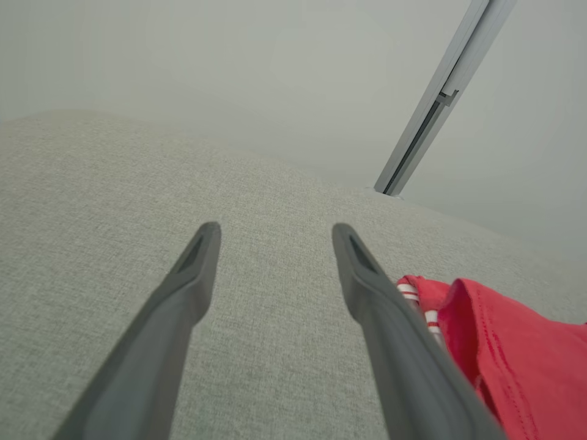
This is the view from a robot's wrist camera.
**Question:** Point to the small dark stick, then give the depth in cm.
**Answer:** I don't see a small dark stick.

